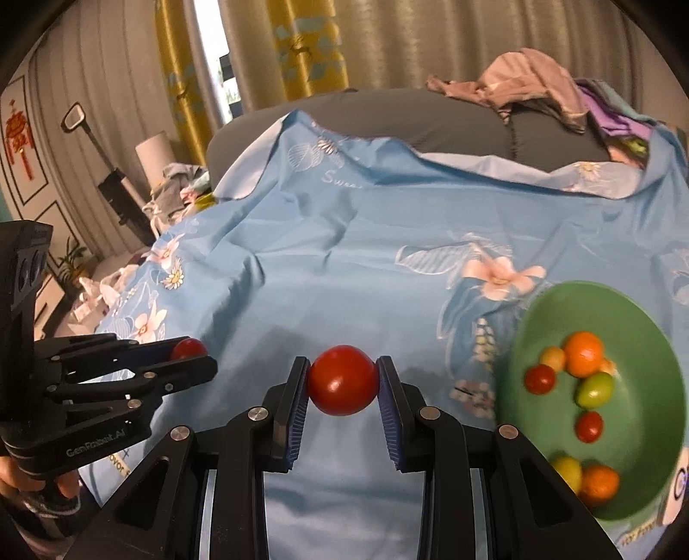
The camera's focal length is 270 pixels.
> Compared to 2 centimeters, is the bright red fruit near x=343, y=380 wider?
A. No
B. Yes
B
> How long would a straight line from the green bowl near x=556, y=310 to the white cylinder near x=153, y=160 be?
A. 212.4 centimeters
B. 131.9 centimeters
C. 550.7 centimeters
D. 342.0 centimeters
B
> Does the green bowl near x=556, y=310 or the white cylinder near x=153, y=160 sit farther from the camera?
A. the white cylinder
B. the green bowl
A
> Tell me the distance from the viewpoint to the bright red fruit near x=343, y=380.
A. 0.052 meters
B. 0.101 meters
B
